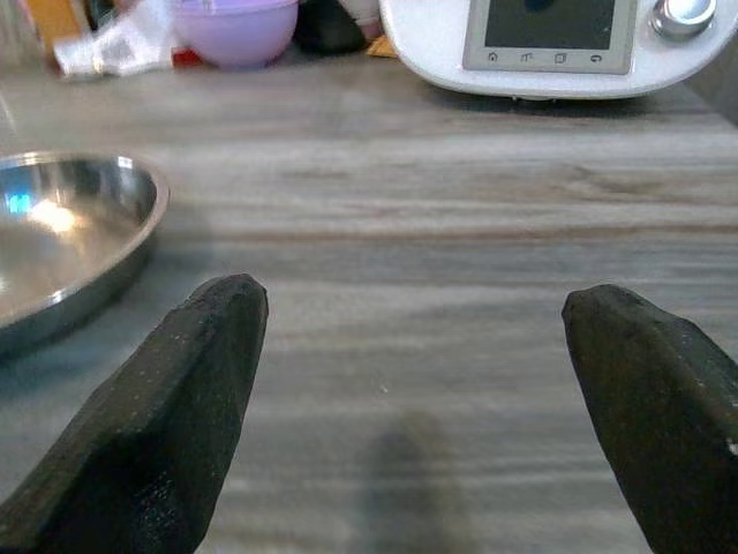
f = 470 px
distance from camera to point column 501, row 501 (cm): 12.9
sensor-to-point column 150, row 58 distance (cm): 55.0
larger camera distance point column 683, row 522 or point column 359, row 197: point column 359, row 197
